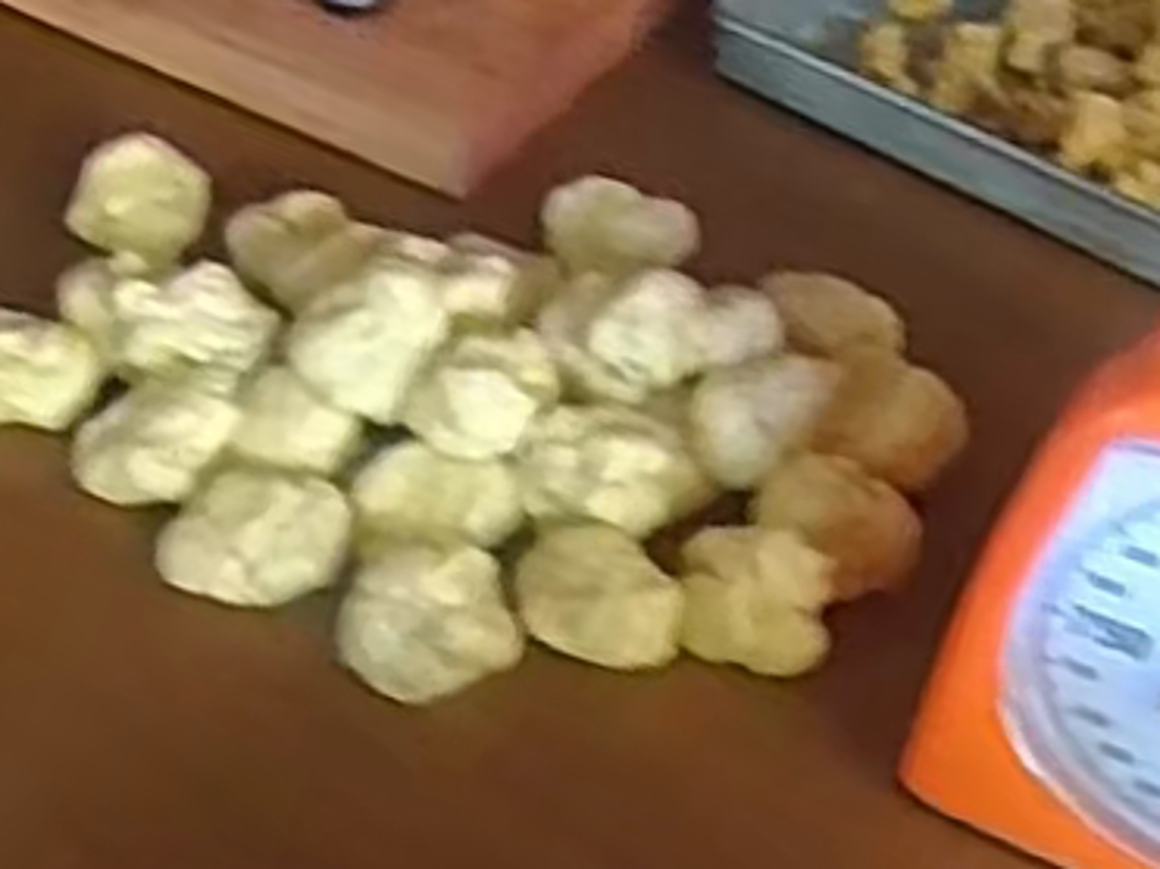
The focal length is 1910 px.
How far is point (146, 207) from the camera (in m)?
0.528
